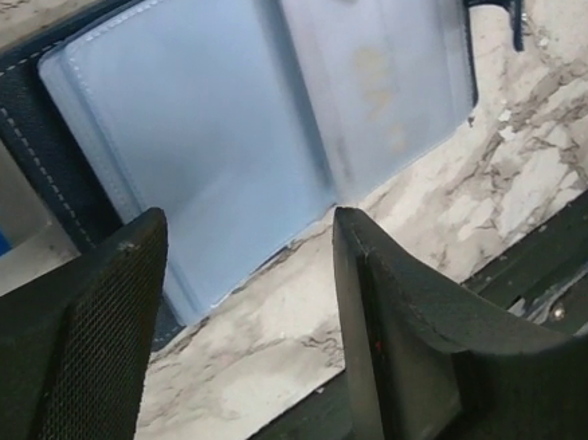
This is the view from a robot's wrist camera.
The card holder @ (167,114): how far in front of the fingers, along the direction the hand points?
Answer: 0.022m
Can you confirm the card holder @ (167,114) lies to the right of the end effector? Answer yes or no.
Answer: No
